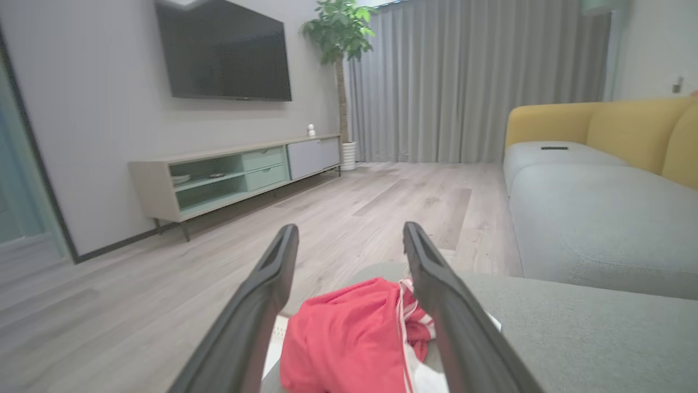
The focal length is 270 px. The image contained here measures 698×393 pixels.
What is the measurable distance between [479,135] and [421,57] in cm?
129.8

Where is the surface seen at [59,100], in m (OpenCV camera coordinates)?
(-1.531, -0.570, 1.313)

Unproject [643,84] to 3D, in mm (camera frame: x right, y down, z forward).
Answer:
(2325, -978, 1954)

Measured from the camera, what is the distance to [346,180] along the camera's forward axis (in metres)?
3.010

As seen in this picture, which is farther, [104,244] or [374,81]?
[374,81]

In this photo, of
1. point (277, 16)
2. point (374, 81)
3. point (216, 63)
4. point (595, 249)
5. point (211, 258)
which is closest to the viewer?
point (595, 249)

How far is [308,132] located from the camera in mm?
3236

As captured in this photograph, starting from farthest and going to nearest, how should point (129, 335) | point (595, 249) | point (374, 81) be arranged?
point (374, 81), point (129, 335), point (595, 249)

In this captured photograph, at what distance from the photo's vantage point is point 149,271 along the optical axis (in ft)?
4.437

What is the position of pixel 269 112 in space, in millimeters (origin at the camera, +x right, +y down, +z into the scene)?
(-804, -965, 2666)

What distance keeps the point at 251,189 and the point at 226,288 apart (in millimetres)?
1065

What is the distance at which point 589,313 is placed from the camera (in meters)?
0.342

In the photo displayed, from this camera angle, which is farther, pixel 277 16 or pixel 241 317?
pixel 277 16

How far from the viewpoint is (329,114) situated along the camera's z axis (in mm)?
3626

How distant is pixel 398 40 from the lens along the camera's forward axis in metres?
3.561

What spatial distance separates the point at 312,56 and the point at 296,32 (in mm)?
335

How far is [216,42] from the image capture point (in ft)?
6.463

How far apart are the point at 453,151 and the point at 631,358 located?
372.3 centimetres

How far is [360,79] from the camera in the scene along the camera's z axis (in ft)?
13.012

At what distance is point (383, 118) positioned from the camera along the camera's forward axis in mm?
3992

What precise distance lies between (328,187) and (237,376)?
109.00 inches

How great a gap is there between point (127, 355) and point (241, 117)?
2.030m

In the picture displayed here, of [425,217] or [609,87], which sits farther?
[609,87]
